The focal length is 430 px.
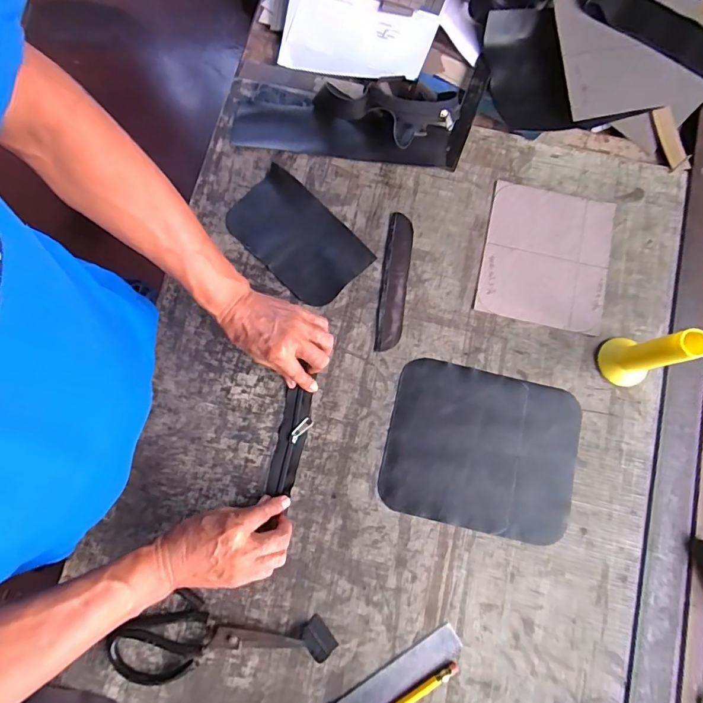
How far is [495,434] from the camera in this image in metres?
0.533

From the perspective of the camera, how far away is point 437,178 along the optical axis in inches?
23.46

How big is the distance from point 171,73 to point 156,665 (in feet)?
7.119

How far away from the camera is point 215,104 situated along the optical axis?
1925 mm

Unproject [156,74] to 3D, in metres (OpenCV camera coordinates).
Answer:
(-0.861, -1.225, 1.885)

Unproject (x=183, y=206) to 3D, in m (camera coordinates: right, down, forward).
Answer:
(-0.160, -0.138, 0.406)

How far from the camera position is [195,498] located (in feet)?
1.681

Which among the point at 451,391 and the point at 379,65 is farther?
the point at 379,65

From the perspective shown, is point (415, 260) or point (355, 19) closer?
point (415, 260)

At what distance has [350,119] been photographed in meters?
0.596

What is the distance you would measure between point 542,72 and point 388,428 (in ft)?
1.882

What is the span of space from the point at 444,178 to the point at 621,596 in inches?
22.40

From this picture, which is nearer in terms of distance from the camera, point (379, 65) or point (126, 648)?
point (126, 648)

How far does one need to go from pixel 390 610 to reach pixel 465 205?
52.4 centimetres

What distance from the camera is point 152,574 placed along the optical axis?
407 mm

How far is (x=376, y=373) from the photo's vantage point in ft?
1.783

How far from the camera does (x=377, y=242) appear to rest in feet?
1.883

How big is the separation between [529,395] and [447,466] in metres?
0.139

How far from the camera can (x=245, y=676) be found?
0.480 metres

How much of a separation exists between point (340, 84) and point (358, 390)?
47.0 centimetres

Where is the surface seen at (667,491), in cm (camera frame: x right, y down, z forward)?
(38.4, 17.0, 51.8)
